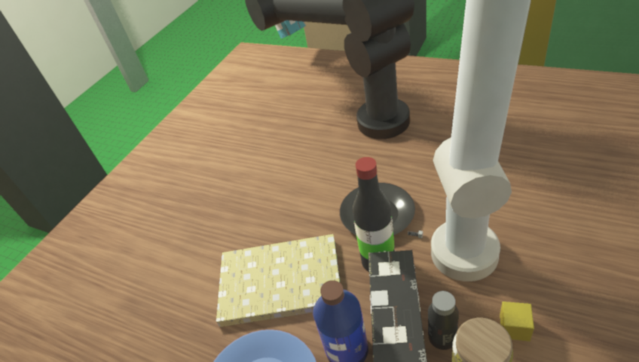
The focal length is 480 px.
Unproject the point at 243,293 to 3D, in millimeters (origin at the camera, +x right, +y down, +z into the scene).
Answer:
(-131, 193, 815)

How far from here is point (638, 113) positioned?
0.996 meters

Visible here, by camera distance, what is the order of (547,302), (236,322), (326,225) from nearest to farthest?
(547,302) → (236,322) → (326,225)

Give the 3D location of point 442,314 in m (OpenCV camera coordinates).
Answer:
(0.168, 0.181, 0.648)

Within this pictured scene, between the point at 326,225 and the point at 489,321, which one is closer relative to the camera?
the point at 489,321

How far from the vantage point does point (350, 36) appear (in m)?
0.942

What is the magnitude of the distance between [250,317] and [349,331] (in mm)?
215

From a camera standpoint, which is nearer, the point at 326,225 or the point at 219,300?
the point at 219,300

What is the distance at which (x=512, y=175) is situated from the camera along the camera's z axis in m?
0.930

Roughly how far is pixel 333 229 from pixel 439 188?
0.742ft

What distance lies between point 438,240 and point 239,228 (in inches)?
15.27

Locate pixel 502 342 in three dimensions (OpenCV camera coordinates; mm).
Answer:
(225, 197, 584)

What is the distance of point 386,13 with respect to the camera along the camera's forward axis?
34.05 inches

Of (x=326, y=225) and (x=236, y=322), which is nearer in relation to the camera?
(x=236, y=322)

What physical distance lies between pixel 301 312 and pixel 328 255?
114 millimetres

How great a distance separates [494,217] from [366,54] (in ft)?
1.276

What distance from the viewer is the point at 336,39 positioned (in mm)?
1927

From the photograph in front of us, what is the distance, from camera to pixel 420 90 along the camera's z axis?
1.181 meters

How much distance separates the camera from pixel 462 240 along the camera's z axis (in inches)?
29.31

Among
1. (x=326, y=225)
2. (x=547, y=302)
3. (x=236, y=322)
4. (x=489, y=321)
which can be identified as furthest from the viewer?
(x=326, y=225)

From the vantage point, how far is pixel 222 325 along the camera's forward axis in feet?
2.601

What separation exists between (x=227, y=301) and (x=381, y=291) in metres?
0.270

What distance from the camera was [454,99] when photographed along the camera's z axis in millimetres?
1132
